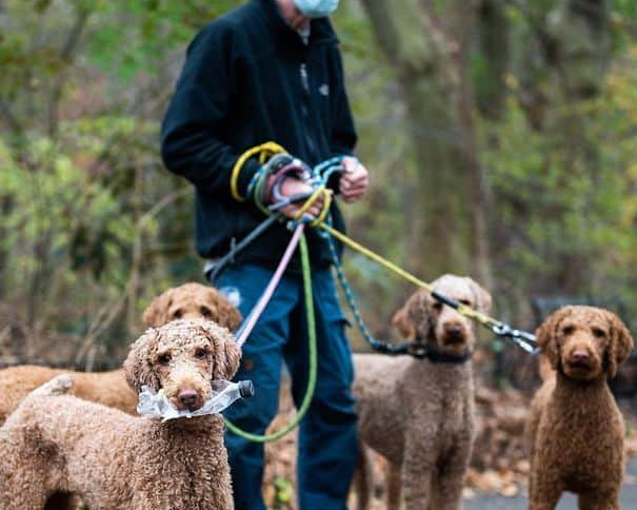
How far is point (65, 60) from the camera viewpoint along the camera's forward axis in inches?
447

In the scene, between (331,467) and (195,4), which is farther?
(195,4)

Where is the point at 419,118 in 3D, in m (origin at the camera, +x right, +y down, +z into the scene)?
(1.08, -1.46, 14.46)

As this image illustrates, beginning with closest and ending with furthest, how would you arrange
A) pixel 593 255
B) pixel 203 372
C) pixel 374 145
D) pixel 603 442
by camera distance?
pixel 203 372
pixel 603 442
pixel 593 255
pixel 374 145

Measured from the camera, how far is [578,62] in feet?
65.4

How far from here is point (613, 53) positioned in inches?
857

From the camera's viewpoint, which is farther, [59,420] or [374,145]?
[374,145]

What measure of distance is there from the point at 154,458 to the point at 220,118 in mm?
2140

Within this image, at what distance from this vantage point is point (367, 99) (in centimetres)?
2540

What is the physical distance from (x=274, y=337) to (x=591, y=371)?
1.31m

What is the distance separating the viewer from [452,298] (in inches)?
234

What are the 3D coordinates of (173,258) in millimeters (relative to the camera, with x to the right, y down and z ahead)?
(-1256, 31, 11396)

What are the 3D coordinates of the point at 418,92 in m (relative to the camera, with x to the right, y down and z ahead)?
(1.06, -1.74, 14.39)

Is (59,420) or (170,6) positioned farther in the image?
(170,6)

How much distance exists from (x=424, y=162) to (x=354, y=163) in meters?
8.80

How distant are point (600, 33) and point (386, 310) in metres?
7.06

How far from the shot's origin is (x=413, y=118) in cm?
1456

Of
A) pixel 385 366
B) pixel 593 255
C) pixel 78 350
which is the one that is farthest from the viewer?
pixel 593 255

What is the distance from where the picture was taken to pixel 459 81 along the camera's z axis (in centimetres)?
1456

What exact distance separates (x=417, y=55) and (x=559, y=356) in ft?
30.4

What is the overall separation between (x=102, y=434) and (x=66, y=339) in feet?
14.4

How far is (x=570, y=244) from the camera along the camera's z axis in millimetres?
18777

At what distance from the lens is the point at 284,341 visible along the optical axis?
5651 millimetres
